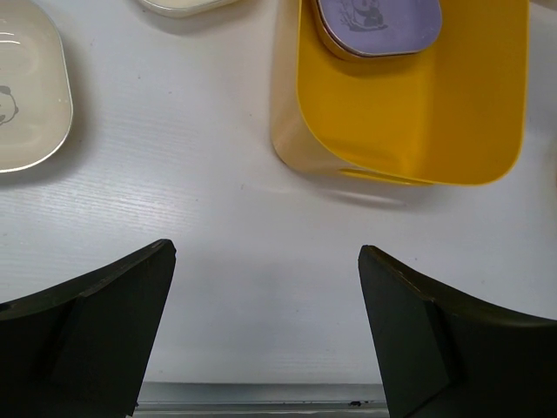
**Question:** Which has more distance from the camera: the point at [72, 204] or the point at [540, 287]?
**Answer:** The point at [540, 287]

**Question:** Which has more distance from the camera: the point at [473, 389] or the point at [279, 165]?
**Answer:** The point at [279, 165]

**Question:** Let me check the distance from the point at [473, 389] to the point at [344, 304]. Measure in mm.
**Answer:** Approx. 299 millimetres

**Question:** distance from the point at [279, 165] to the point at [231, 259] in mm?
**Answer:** Approx. 105 millimetres

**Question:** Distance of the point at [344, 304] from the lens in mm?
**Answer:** Approx. 355 millimetres

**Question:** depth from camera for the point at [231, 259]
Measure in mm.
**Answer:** Approx. 325 millimetres

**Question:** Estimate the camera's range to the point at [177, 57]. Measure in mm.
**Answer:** Approx. 324 millimetres

